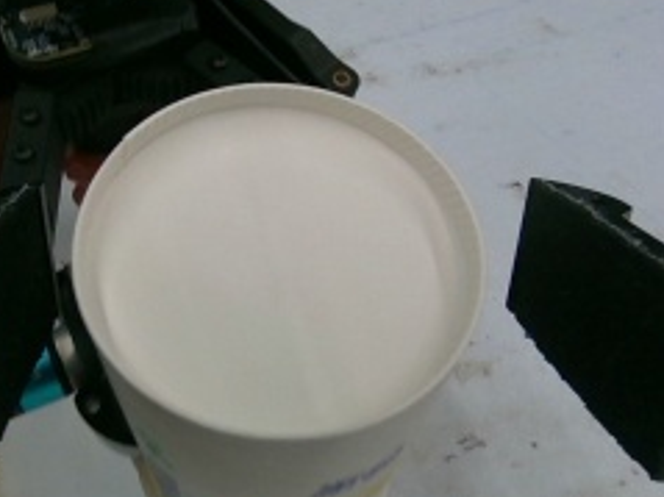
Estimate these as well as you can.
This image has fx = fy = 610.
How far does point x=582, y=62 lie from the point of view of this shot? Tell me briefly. 402 millimetres, roughly.
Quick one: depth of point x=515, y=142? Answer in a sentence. It's roughly 343 millimetres from the lens.
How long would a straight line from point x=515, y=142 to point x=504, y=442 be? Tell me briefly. approx 179 millimetres
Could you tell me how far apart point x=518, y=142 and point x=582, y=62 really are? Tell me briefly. 99 millimetres or so.
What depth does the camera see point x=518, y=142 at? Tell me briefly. 343 millimetres from the camera.
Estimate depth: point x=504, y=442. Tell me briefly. 220 millimetres from the camera.
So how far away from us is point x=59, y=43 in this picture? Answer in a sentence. It's roughly 140 millimetres from the lens.
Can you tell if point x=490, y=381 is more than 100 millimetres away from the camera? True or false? true
